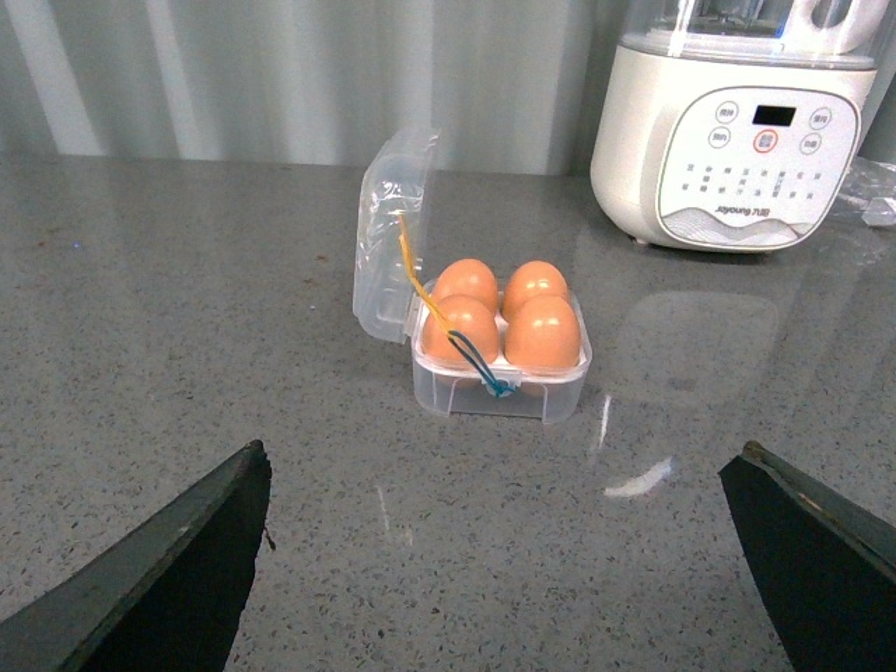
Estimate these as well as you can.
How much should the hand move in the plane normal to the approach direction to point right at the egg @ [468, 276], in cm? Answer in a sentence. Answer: To line the gripper up with the egg @ [468, 276] in its own frame, it should move 0.4 centimetres right and 6.0 centimetres down.
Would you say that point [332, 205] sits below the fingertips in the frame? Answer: No.
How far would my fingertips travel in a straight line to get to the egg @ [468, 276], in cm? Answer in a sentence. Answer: The straight-line distance between the gripper tips and the egg @ [468, 276] is 23.4 centimetres.
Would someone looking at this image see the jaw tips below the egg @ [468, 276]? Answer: Yes.
